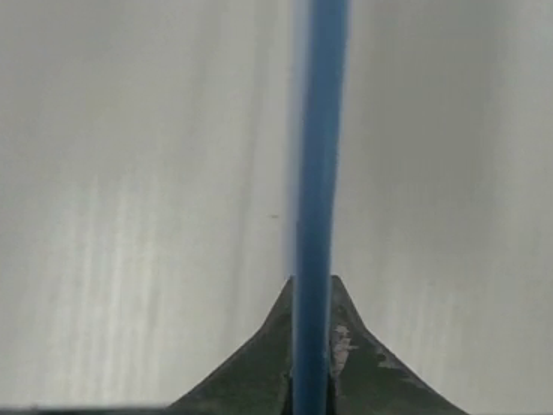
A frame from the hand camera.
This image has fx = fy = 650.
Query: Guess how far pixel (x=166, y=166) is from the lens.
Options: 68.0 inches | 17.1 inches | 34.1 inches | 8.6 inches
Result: 8.6 inches
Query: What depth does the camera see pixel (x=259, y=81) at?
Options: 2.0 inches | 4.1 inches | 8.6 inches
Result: 8.6 inches
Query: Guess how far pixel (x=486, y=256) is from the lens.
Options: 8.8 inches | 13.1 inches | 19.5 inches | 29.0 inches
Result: 8.8 inches
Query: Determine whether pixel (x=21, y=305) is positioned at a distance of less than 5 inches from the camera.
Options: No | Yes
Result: No
